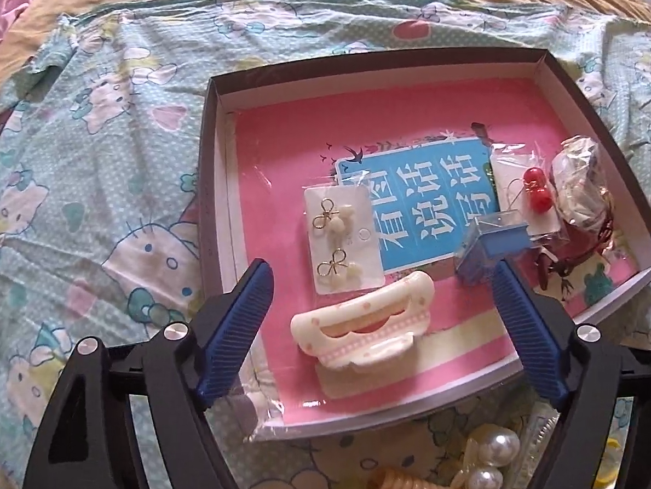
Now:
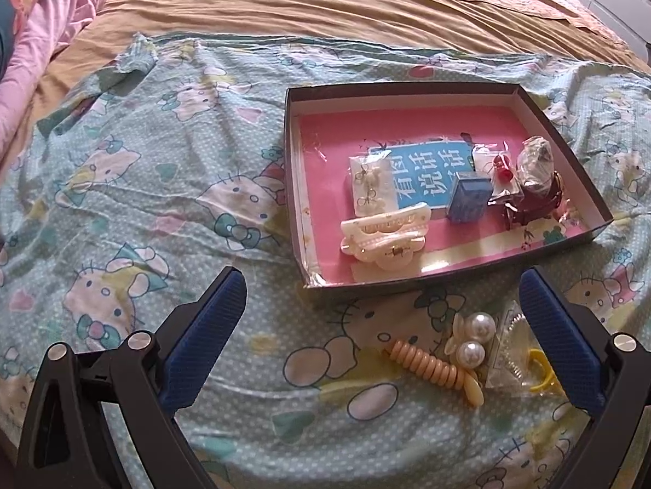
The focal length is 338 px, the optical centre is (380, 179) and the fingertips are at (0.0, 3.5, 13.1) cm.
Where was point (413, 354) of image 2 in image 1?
out of view
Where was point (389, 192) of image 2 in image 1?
[367, 244]
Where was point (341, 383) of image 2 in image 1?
out of view
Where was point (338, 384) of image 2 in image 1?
out of view
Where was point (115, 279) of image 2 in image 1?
[41, 376]
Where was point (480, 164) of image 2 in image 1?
[503, 181]
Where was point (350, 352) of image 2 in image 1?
[325, 487]
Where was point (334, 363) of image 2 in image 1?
out of view
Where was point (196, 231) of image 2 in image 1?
[107, 316]
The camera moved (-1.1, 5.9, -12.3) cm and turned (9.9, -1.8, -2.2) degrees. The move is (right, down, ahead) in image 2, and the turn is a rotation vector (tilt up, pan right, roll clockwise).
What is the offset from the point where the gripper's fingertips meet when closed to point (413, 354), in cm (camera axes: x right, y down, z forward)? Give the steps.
Match in image 1: out of view, so can't triangulate
Estimated depth ≈ 21.1 cm
Right of the camera ≈ 2.3 cm
Down from the camera ≈ 12.1 cm
From the fingertips = (right, down, depth) − fingertips = (2.3, 12.1, 21.1) − (0.0, 3.5, 13.1) = (2.3, 8.6, 8.0) cm
Between the fingers? no
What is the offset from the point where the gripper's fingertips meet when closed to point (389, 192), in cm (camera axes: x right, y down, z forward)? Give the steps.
Match in image 1: (367, 244)
Lens distortion: small
With the camera's turn undone = (367, 244) rotated by (-9.9, 1.8, 2.2) degrees = (373, 307)
Shift in y = 307 − 192 = 115 px
Pixels from centre = 307 − 179 = 128 px
Depth = (focal length × move down − pixels from centre × move ahead) ÷ shift = (338 × 5.9 − 128 × (-12.3)) ÷ 115 = (1994.2 − (-1574.4)) ÷ 115 = 3568.6 ÷ 115 = 31.0 cm
Right of the camera = (x − centre x) × depth ÷ focal length = (389 − 380) × 31.0 ÷ 338 = 0.8 cm
Down from the camera = (y − centre y) × depth ÷ focal length = (192 − 179) × 31.0 ÷ 338 = 1.2 cm
From the fingertips = (right, down, depth) − fingertips = (0.8, 1.2, 31.0) − (0.0, 3.5, 13.1) = (0.8, -2.3, 17.9) cm
Between the fingers? no
